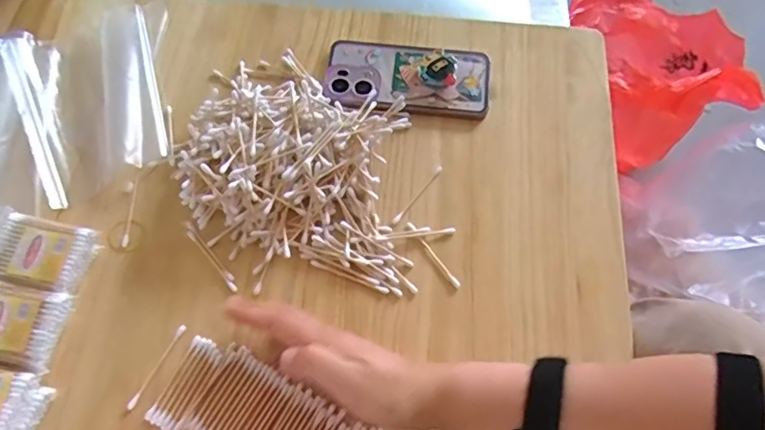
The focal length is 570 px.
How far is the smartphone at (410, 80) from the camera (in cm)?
56.4
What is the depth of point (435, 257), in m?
0.487
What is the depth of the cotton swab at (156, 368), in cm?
44.8
